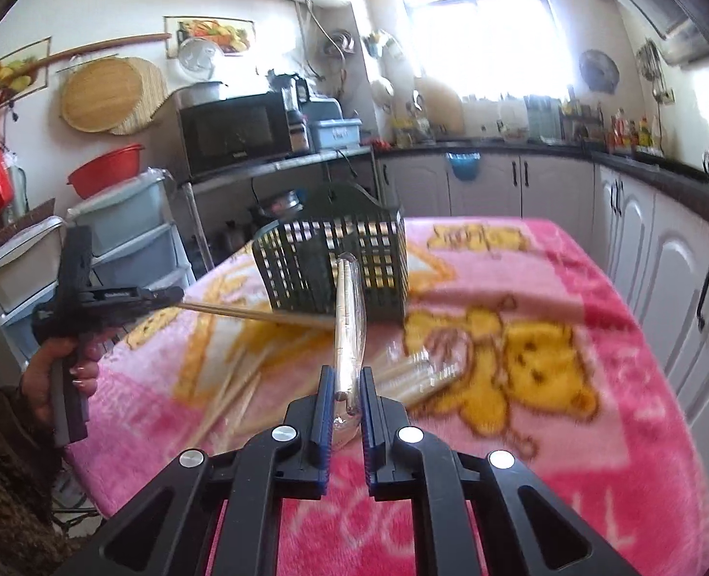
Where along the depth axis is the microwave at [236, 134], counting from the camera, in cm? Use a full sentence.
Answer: The camera sees the microwave at [236, 134] at a depth of 88.3 cm.
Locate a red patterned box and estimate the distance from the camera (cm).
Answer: I don't see a red patterned box.
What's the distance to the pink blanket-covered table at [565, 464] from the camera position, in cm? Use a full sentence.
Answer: As far as I can tell, the pink blanket-covered table at [565, 464] is 14.4 cm from the camera.
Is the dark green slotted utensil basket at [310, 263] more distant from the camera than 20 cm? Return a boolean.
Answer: True
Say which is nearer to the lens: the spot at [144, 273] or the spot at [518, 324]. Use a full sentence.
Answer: Of the spot at [518, 324] and the spot at [144, 273], the one nearer the lens is the spot at [518, 324].
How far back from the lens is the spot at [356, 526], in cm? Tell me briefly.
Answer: The depth of the spot at [356, 526] is 14.3 cm.
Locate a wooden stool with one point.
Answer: I can't answer that: there isn't a wooden stool in the photo.
